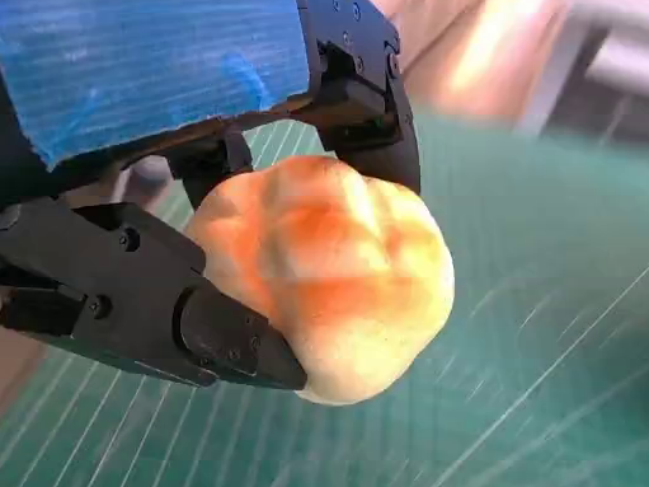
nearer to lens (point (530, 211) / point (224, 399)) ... Point (224, 399).
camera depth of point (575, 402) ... 0.203 m.
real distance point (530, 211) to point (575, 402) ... 0.141 m.
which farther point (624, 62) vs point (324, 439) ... Point (624, 62).
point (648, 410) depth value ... 0.206 m.
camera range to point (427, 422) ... 0.185 m.
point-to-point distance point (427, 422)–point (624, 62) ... 0.972 m.
